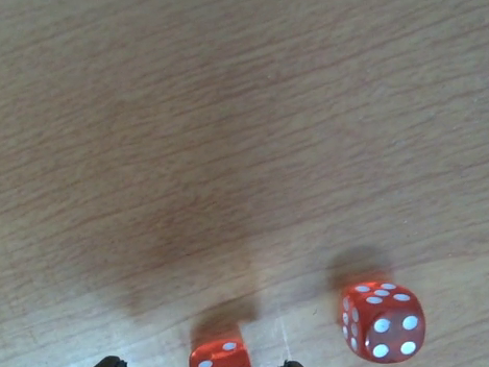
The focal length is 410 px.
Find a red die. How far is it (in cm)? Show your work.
Pixel: (382, 312)
Opposite edges: (342, 322), (424, 322)
Apparent size = 424 − 342 = 82 px
True size ≈ 1.9 cm
Depth = focal length × true size / apparent size = 410 × 1.9 / 82 = 9.5 cm
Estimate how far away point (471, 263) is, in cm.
11.1
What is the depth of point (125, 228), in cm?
10.5
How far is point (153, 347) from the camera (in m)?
0.11
